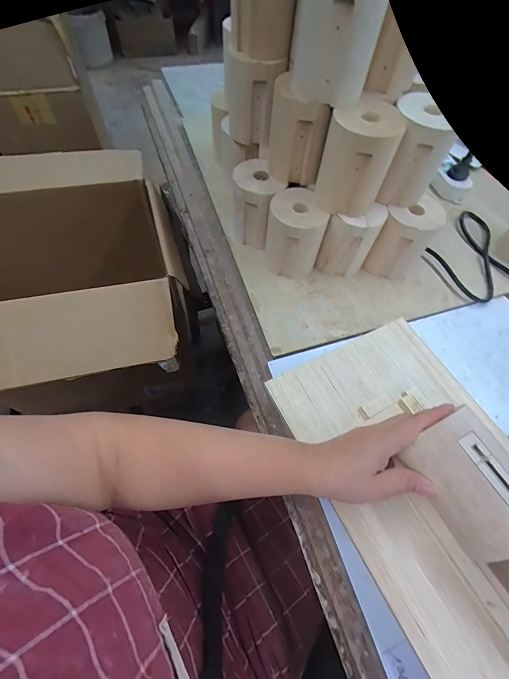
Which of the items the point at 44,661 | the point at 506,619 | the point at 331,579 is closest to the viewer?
the point at 44,661

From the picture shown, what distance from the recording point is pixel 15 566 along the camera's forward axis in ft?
0.493

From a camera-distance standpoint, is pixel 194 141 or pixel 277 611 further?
pixel 194 141

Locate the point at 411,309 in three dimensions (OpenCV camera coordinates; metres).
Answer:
(0.232, -0.045, 0.457)

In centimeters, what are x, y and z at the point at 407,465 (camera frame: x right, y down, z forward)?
(13.4, 11.0, 27.1)

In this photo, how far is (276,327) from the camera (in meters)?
0.427

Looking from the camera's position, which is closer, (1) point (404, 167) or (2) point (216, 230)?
(1) point (404, 167)

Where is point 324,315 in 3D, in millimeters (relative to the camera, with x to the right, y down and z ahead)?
(100, -34, 441)

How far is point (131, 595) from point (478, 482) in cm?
25.8

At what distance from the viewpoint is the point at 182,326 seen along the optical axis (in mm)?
969

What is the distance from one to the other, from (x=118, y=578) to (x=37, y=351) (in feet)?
1.478

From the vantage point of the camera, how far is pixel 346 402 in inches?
13.90

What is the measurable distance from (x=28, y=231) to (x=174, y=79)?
48.6cm

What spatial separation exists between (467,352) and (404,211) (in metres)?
0.213

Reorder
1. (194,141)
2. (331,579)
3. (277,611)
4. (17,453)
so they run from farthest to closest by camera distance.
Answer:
(194,141) → (277,611) → (331,579) → (17,453)

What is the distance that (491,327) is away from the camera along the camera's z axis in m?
0.449

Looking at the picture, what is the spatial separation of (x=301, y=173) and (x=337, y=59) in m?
0.120

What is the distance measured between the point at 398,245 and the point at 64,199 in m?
0.614

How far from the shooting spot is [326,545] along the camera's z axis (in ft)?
1.077

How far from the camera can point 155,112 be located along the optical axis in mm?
694

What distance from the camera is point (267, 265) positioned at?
18.43 inches

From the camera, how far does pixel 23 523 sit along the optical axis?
0.531 ft
